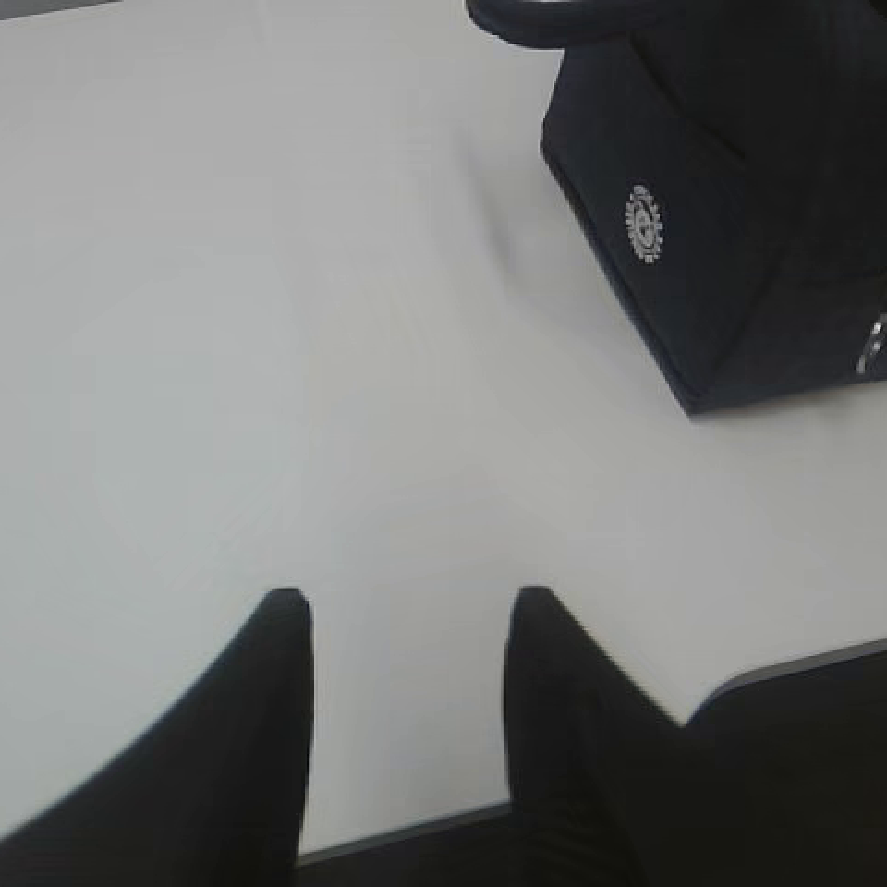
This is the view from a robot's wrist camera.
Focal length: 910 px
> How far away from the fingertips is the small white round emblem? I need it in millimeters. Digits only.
343
